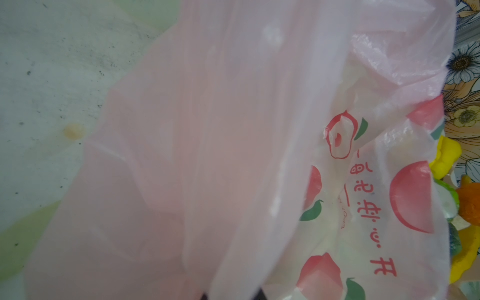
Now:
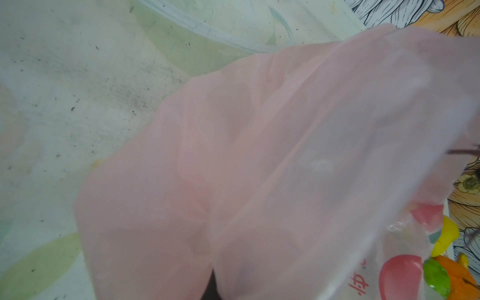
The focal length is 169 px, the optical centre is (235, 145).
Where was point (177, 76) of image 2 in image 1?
[144, 31]
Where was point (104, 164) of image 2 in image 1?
[76, 128]
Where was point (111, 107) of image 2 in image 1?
[74, 68]
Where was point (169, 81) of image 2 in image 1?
[135, 37]
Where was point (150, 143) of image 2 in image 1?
[125, 103]
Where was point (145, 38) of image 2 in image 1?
out of view
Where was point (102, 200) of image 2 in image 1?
[82, 166]
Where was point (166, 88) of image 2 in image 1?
[133, 44]
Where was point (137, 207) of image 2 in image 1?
[122, 169]
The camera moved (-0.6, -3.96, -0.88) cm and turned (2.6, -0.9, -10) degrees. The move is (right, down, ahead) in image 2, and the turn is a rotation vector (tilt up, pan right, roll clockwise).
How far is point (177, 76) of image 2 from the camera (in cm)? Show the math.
In image 1: (144, 31)
Lens distortion: small, but non-square pixels can throw off triangulation
Depth ≈ 17.2 cm
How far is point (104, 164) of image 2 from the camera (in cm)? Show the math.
In image 1: (76, 128)
Lens distortion: small
Without the rotation = (76, 128) rotated by (-2.6, 0.9, 10) degrees = (87, 109)
Shift in y = 109 − 164 = -55 px
Pixels from centre = 109 − 145 = -36 px
Depth = (focal length × move down − pixels from centre × move ahead) / shift = (169 × (-3.96) − (-36) × (-0.88)) / (-55) = (-669.24 − 31.68) / (-55) = -700.92 / (-55) = 12.7 cm
